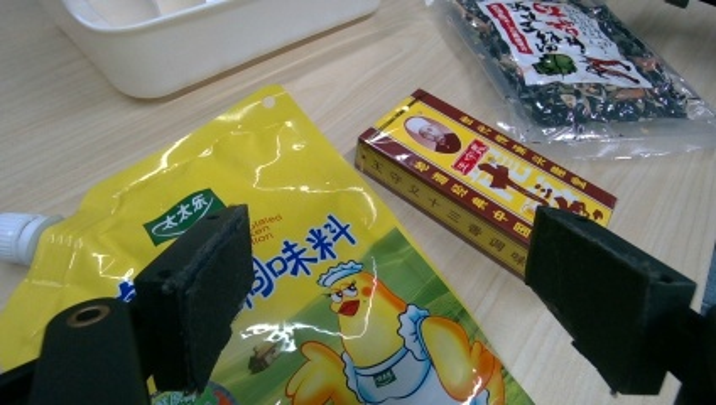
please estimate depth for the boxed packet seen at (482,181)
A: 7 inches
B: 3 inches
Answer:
A
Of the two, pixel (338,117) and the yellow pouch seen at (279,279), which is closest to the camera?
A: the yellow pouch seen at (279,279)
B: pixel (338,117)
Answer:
A
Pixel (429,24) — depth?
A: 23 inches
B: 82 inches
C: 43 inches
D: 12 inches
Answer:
D
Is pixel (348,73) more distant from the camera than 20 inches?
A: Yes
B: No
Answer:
B
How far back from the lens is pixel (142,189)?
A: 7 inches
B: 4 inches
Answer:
A
